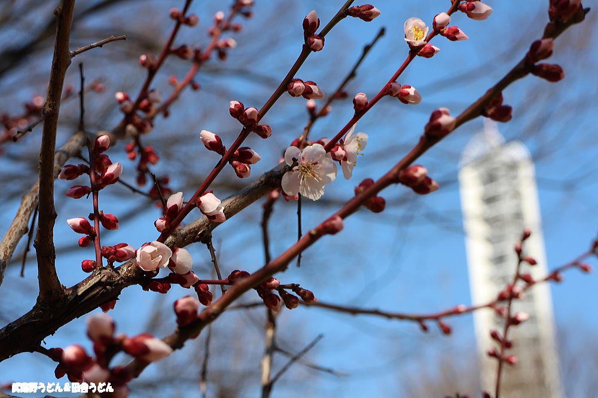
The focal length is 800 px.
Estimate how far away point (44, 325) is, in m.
0.305
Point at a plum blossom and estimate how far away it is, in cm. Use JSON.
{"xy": [308, 171], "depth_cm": 32.3}
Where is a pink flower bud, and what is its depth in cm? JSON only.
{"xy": [146, 348], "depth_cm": 23.7}
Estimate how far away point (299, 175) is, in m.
0.321
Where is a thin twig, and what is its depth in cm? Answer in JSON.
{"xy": [339, 88], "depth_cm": 42.9}
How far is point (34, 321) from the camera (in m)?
0.304
